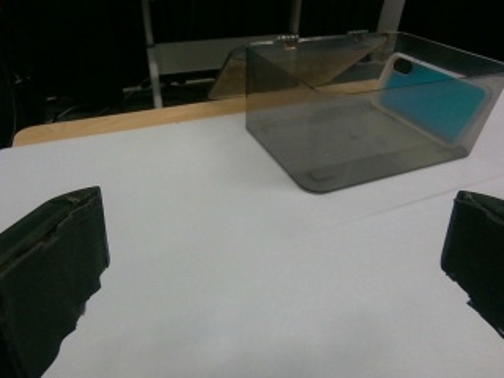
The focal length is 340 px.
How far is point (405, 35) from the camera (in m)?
0.443
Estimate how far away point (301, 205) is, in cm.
31.2
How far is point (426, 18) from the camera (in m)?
1.439
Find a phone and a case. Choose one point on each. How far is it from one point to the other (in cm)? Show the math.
Phone: at (429, 98), depth ≈ 30.6 cm
Case: at (370, 103), depth ≈ 28.2 cm
Difference across the image ≈ 6.3 cm
Depth difference = 30.6 - 28.2 = 2.4 cm
Straight-line distance = √(difference across the image² + depth difference²) = √(6.3² + 2.4²) = 6.7 cm
